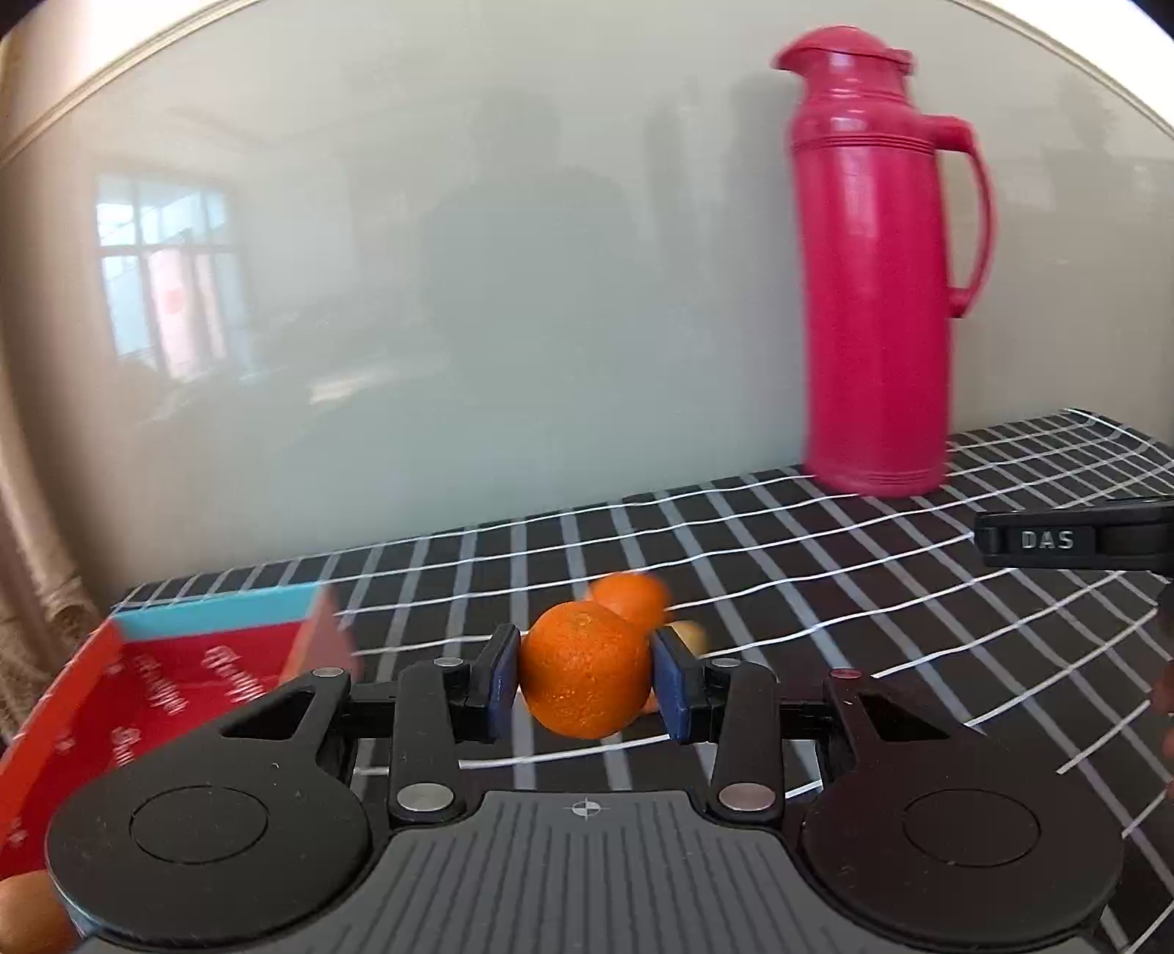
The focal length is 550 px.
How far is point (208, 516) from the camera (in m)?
0.448
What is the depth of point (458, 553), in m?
0.404
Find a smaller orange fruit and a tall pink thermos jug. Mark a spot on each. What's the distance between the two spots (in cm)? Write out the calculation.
Smaller orange fruit: at (637, 597), depth ≈ 26.7 cm
Tall pink thermos jug: at (882, 303), depth ≈ 34.6 cm
Offset in the image plane ≈ 27.7 cm
Depth offset = 34.6 - 26.7 = 7.9 cm
Distance = √(offset in the image plane² + depth offset²) = √(27.7² + 7.9²) = 28.8 cm
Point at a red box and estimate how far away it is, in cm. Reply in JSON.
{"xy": [152, 674], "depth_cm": 26.3}
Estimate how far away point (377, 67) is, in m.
0.322
